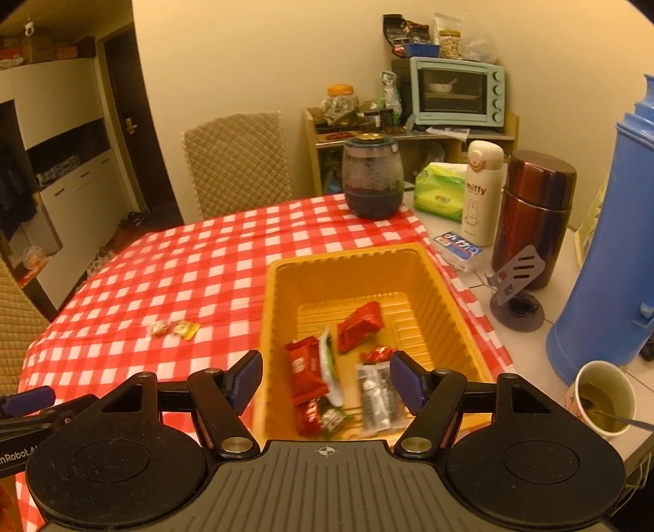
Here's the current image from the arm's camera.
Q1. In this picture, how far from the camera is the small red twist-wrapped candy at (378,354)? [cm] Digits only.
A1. 32.8

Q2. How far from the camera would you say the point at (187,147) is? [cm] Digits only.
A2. 107.9

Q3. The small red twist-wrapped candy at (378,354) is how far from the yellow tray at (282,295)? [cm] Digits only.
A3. 14.5

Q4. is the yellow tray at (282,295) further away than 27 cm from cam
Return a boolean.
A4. true

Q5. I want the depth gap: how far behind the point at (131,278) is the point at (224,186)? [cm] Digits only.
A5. 64.7

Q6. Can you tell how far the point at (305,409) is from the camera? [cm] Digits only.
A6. 28.3

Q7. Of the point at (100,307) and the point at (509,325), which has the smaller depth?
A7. point at (509,325)

